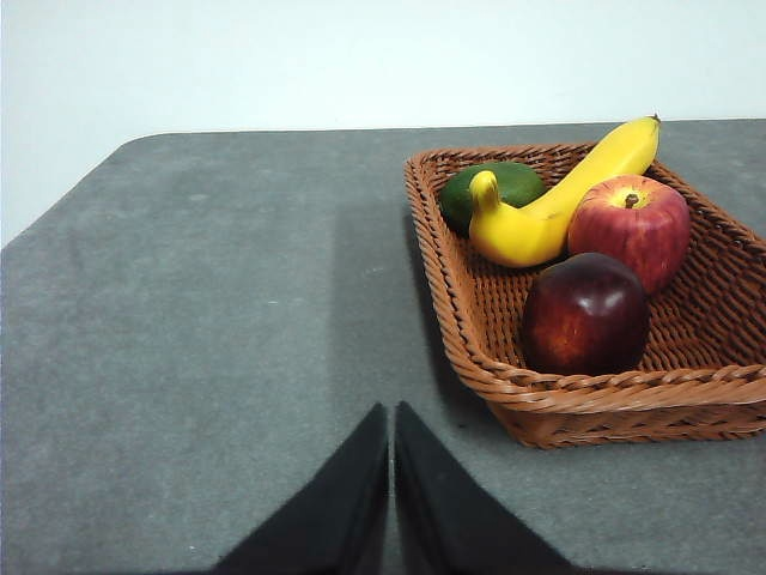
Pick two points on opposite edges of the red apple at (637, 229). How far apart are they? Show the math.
Physical span ≈ 6.7 cm
Opposite edges: (583, 201), (686, 254)
Apparent span = √((686 - 583)² + (254 - 201)²) = 116 px
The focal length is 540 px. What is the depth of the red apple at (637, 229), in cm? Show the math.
Distance from the camera = focal length · physical span / apparent span = 540 · 6.7 / 116 = 31.2 cm
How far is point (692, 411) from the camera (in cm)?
23.9
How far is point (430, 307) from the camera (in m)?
0.363
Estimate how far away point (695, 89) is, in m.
0.704
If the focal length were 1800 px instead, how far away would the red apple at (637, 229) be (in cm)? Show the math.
Distance from the camera = focal length · physical span / apparent span = 1800 · 6.7 / 116 = 104.0 cm
